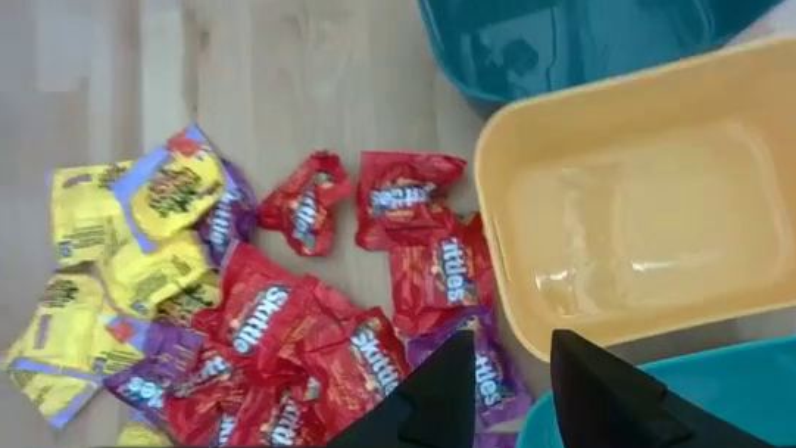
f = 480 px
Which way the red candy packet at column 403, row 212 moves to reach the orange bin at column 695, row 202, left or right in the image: right.
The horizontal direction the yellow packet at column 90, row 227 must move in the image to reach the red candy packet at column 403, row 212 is right.
